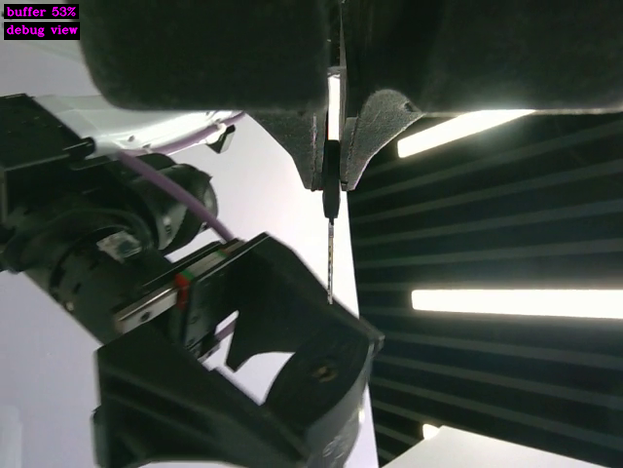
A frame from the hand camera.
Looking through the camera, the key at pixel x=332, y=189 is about 13.0 cm away.
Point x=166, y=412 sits 14.2 cm from the camera.
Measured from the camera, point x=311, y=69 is 3.1 cm away.
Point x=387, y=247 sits 255.8 cm from the camera.
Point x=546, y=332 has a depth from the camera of 182.9 cm.
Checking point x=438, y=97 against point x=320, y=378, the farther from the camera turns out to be point x=320, y=378.
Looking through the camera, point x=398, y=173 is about 246.2 cm away.
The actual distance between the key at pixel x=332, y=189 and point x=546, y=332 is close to 211.1 cm.
